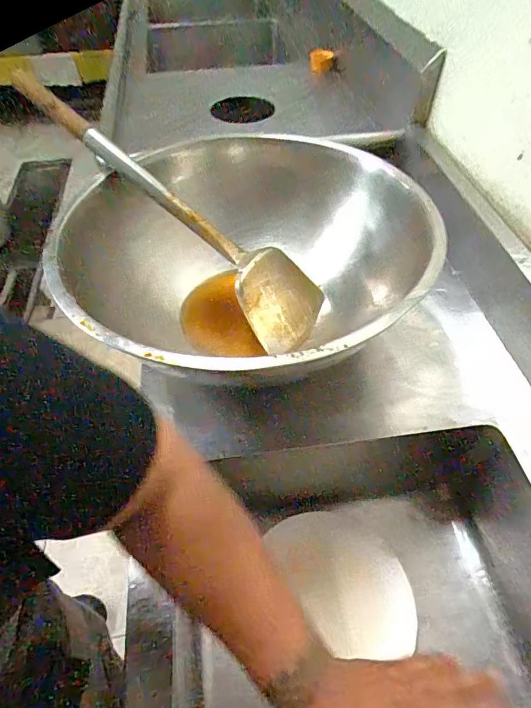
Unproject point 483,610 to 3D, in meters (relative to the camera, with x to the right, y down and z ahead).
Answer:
(0.325, 0.381, 0.650)

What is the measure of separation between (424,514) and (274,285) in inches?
17.80

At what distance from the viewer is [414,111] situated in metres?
0.915

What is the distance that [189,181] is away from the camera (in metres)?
0.785

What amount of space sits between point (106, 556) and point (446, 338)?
0.973 metres

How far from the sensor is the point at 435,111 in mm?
911

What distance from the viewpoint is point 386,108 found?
0.873 m

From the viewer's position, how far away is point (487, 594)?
0.664 meters

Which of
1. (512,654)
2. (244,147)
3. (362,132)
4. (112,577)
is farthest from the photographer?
(112,577)

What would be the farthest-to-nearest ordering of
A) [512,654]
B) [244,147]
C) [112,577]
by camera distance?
[112,577] > [244,147] > [512,654]

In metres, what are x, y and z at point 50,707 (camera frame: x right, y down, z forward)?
(-0.177, 0.290, 0.354)

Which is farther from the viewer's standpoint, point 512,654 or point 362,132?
point 362,132

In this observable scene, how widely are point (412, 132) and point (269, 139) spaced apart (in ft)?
1.343

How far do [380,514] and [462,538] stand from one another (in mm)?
135

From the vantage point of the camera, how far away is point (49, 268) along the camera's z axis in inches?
19.77

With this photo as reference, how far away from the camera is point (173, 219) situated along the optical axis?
69.0 centimetres

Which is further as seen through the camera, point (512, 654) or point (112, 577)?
point (112, 577)

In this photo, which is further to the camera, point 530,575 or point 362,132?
point 362,132

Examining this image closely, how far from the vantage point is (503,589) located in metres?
0.663

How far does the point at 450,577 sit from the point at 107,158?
820 mm

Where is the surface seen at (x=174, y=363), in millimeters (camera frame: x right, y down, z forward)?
(-92, 9, 431)

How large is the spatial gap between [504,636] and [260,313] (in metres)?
0.588

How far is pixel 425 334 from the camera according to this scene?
0.678 metres
